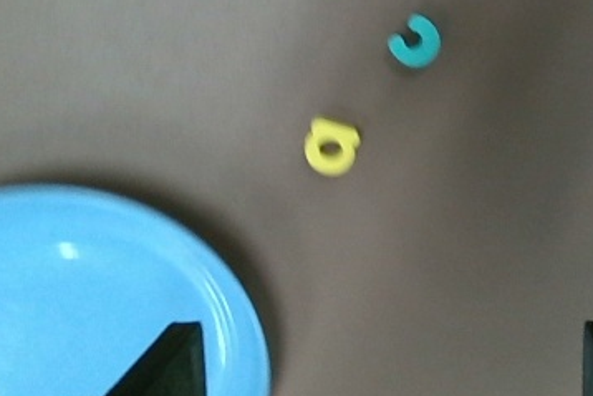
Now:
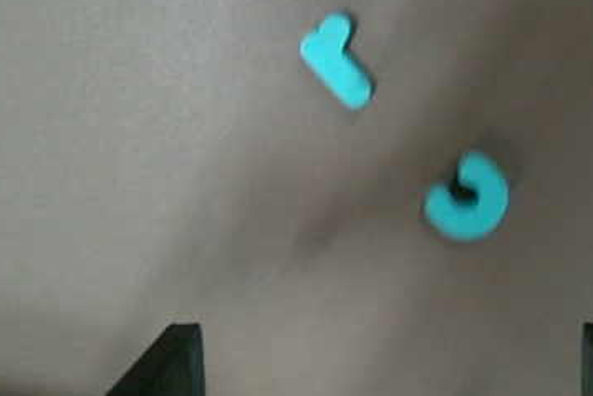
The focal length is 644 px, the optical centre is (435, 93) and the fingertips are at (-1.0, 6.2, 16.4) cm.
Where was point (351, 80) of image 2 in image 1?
out of view
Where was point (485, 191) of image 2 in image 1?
[425, 38]
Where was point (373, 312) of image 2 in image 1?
[359, 109]
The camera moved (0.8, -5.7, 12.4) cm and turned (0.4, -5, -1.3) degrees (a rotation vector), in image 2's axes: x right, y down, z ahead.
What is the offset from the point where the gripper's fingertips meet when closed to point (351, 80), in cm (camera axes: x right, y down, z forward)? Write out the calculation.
In image 1: out of view, so can't triangulate
Depth by eye ≈ 18.7 cm
Right of the camera = (x − centre x) × depth ÷ focal length = (351 − 435) × 18.7 ÷ 644 = -2.4 cm
Down from the camera = (y − centre y) × depth ÷ focal length = (80 − 93) × 18.7 ÷ 644 = -0.4 cm
From the fingertips = (right, down, depth) − fingertips = (-2.4, -0.4, 18.7) − (-1.0, 6.2, 16.4) = (-1.4, -6.6, 2.3) cm
Would closing now pinch that exact spot? no
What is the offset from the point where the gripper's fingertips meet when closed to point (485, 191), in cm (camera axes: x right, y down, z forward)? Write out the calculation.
In image 1: (425, 38)
Lens distortion: small
With the camera's turn undone = (425, 38) rotated by (-0.4, 5, 1.3) degrees = (482, 43)
Shift in y = 43 − 191 = -148 px
Pixels from centre = 43 − 93 = -50 px
Depth = (focal length × move down − pixels from centre × move ahead) ÷ shift = (644 × (-5.7) − (-50) × 12.4) ÷ (-148) = (-3670.8 − (-620)) ÷ (-148) = -3050.8 ÷ (-148) = 20.6 cm
Right of the camera = (x − centre x) × depth ÷ focal length = (485 − 435) × 20.6 ÷ 644 = 1.6 cm
Down from the camera = (y − centre y) × depth ÷ focal length = (191 − 93) × 20.6 ÷ 644 = 3.1 cm
From the fingertips = (right, down, depth) − fingertips = (1.6, 3.1, 20.6) − (-1.0, 6.2, 16.4) = (2.6, -3.1, 4.2) cm
Would closing now pinch that exact spot? no
